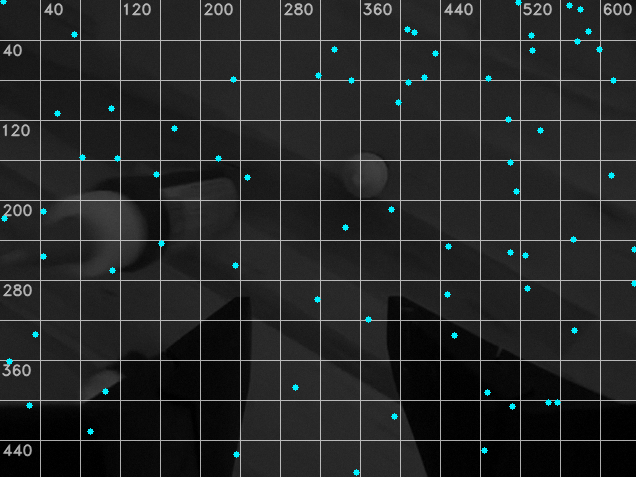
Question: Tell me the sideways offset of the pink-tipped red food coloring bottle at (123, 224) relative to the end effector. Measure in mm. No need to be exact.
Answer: left 60

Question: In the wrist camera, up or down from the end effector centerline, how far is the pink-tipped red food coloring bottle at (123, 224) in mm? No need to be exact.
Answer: up 12

